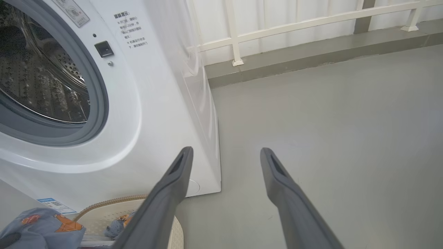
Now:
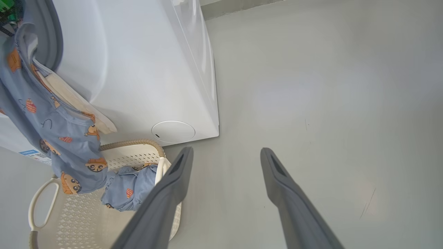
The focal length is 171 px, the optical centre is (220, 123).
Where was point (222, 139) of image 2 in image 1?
[224, 194]
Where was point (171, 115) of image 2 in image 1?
hidden
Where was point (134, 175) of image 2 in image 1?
hidden
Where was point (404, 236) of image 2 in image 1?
out of view
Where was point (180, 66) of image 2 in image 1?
[192, 135]
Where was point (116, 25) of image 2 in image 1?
[151, 109]
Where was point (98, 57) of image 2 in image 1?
[132, 127]
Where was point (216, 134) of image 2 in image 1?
[218, 189]
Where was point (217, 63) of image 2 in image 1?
[221, 124]
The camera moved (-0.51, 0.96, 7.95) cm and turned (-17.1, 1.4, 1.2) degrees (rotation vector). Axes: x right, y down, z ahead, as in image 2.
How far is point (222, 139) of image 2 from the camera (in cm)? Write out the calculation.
In image 1: (224, 194)
Lens distortion: small
With the camera's turn undone = (224, 194) rotated by (17.1, -1.4, -1.2) degrees = (221, 139)
Parallax in x = 221 - 222 = -1 px, too small to triangulate
Estimated depth ~ 46.8 cm
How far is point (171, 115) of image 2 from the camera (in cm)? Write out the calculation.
In image 1: hidden, so can't triangulate
Estimated depth ~ 36.6 cm
